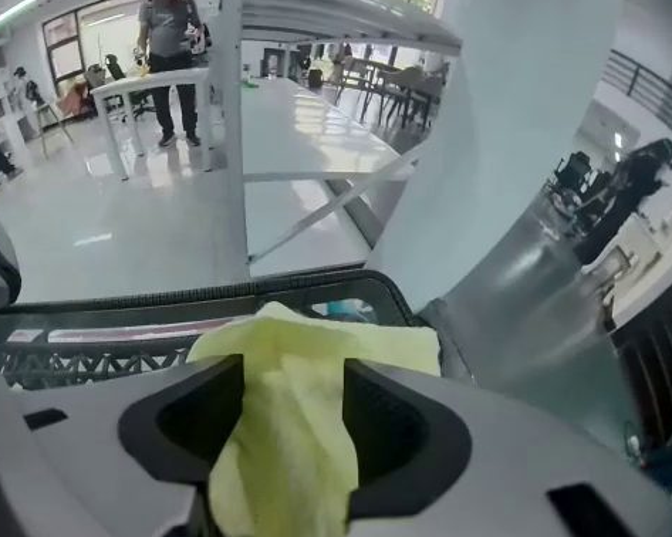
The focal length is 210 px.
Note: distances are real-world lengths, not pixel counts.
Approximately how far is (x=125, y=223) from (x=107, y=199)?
1.381ft

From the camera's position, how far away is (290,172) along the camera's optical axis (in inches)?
19.23

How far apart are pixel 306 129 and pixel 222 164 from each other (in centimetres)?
121.4

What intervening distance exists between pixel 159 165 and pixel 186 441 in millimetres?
2146

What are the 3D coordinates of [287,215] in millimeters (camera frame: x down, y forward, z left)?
(-270, 1038, 240)

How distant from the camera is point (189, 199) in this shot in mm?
1177

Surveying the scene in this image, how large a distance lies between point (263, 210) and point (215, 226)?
1.123 feet

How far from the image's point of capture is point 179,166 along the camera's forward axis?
1.371 metres

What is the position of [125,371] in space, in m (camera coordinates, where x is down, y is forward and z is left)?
(0.110, 0.141, 0.203)

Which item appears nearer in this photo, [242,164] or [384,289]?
[384,289]

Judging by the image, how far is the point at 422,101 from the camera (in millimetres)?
2504

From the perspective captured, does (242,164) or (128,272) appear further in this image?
(128,272)

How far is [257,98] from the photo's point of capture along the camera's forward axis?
911 mm

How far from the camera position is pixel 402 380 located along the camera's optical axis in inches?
3.21

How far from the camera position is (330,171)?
0.534 meters

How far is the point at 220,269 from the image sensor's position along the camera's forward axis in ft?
3.120

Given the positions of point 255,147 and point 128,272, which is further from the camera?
point 128,272

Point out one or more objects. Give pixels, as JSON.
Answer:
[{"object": "yellow cloth", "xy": [284, 456]}]
